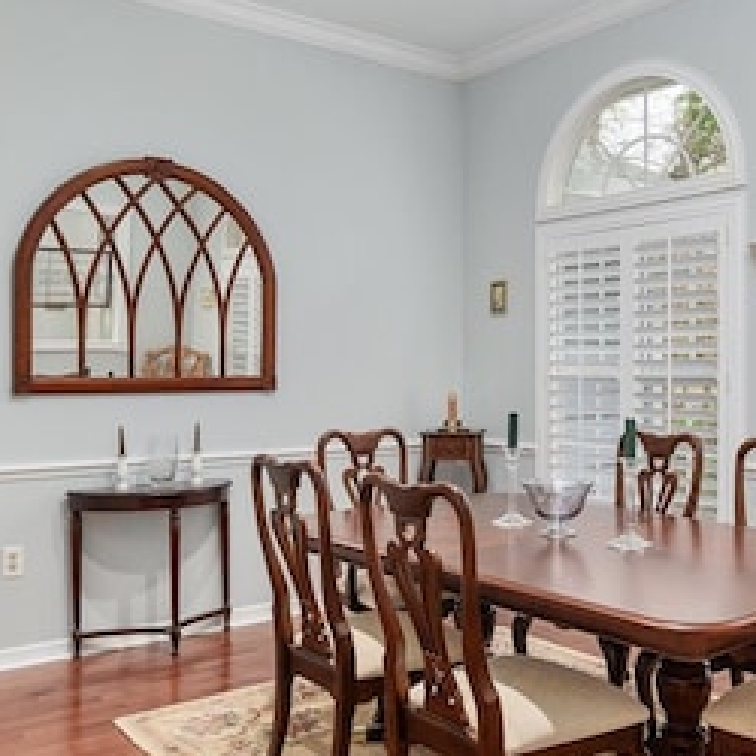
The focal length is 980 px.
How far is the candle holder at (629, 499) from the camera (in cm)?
286.9
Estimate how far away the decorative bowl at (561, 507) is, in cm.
290.4
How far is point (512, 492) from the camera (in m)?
3.248
